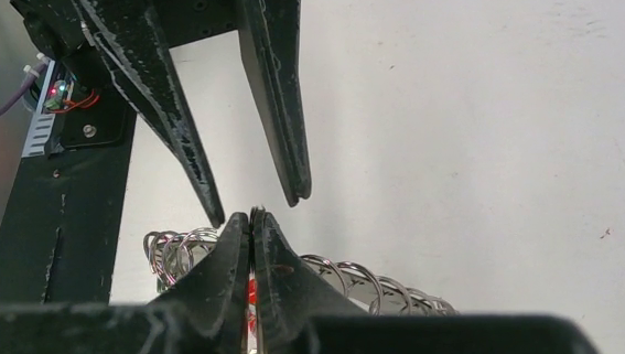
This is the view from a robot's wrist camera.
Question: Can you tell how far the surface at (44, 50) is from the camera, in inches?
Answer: 17.2 in.

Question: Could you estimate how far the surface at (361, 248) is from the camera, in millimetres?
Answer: 408 mm.

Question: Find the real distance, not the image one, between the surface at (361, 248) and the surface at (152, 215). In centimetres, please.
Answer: 19.4 cm.

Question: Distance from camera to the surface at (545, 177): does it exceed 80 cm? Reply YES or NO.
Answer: NO.

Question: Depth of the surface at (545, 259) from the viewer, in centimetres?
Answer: 39.5 cm.

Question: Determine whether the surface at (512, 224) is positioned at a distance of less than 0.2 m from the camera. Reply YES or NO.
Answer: NO.

